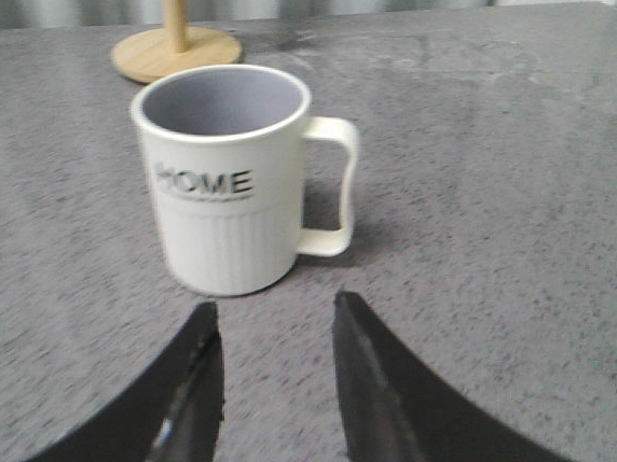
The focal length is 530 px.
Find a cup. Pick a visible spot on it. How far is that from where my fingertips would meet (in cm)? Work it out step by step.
Where the fingertips would meet: pixel (282, 336), depth ~ 11.7 cm
Cup: pixel (248, 231), depth ~ 25.7 cm
Ahead = object depth - fingertip depth = 25.7 - 11.7 = 14.0 cm
Right of the fingertips ~ -1.3 cm
Down from the fingertips ~ -1.3 cm
Straight-line distance = sqrt(ahead**2 + right**2 + down**2) = sqrt(14.0**2 + (-1.3)**2 + (-1.3)**2) = 14.1 cm
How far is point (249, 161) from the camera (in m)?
0.23
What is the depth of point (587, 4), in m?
0.68
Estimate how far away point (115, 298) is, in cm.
28.2
